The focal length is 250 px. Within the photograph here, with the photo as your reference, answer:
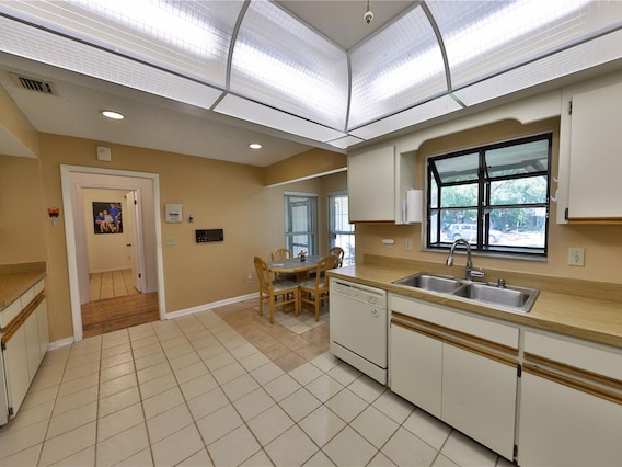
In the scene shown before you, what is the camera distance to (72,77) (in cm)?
145

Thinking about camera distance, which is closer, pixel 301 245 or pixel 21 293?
pixel 21 293

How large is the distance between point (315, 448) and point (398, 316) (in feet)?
3.32

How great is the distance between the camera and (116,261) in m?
7.17

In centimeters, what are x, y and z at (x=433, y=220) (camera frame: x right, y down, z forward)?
(124, -13, 247)

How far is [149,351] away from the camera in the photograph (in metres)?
2.88

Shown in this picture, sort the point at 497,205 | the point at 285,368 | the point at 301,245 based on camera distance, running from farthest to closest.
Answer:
1. the point at 301,245
2. the point at 285,368
3. the point at 497,205

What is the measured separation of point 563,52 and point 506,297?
153 centimetres

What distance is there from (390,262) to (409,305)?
88 cm

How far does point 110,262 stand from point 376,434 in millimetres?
7930

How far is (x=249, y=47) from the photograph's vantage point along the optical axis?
1495 millimetres

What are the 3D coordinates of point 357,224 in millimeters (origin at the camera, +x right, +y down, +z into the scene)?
(557, -108, 2917)

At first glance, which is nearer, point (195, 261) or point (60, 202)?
point (60, 202)

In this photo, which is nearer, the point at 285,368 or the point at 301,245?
the point at 285,368

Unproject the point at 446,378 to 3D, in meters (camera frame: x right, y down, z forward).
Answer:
(0.90, 0.96, 1.62)

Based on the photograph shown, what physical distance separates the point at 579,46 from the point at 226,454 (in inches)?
118

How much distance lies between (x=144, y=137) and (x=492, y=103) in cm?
356

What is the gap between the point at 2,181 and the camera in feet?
8.78

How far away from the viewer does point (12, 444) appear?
1760mm

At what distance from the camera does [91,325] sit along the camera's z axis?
3.65 metres

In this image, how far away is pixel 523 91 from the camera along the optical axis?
156cm

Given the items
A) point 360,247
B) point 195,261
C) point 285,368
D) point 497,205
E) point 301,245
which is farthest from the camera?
point 301,245

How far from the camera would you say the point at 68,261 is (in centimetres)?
313
